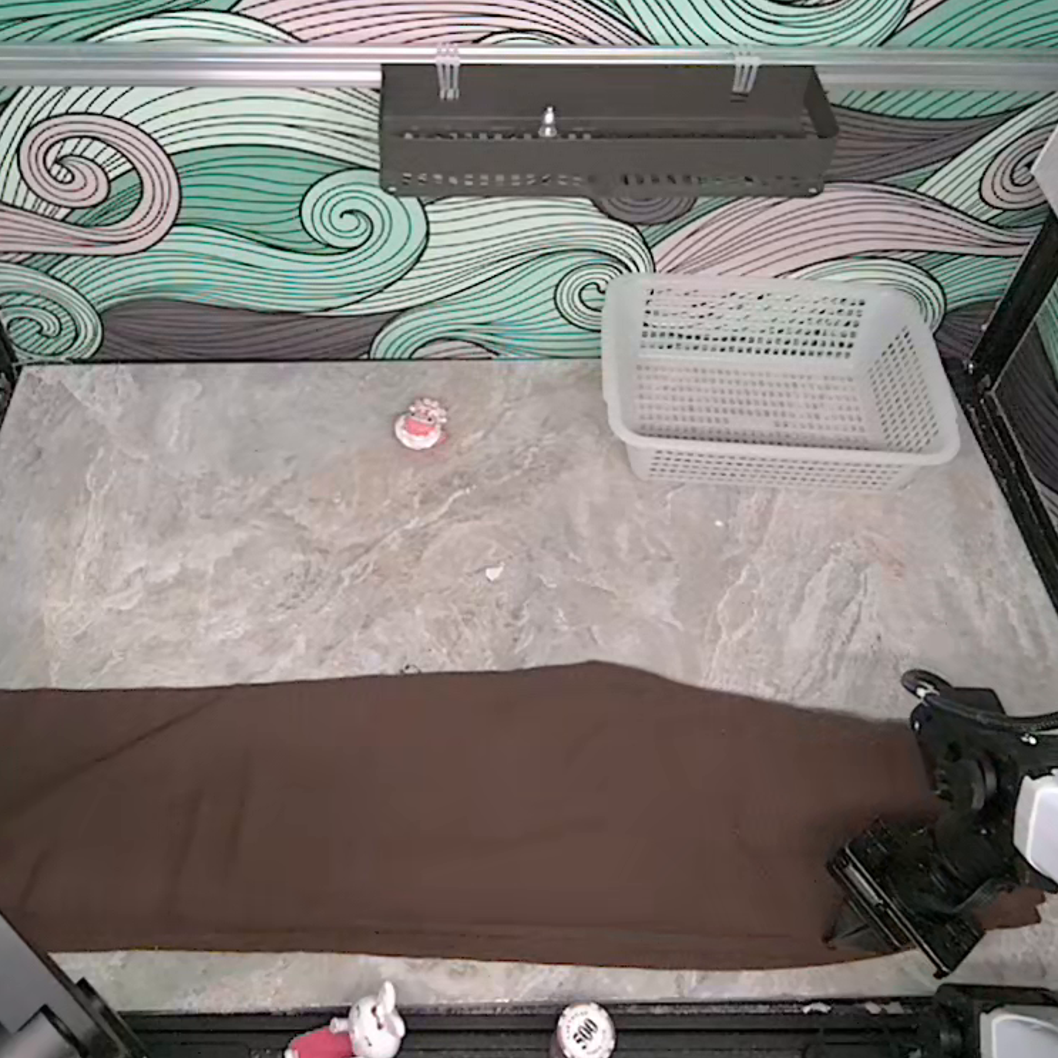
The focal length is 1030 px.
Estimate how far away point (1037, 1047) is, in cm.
59.8
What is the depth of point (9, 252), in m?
1.173
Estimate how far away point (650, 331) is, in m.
1.242
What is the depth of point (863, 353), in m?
1.218
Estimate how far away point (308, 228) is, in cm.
115.4
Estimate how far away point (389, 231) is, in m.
1.161
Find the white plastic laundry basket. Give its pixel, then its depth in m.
(714, 380), 1.230 m
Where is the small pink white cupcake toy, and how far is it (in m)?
(423, 427), 1.147 m
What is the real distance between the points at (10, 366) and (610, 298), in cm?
72.5
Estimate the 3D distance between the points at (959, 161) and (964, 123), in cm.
4.9
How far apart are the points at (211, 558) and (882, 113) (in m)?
0.822
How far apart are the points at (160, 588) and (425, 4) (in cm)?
62.2
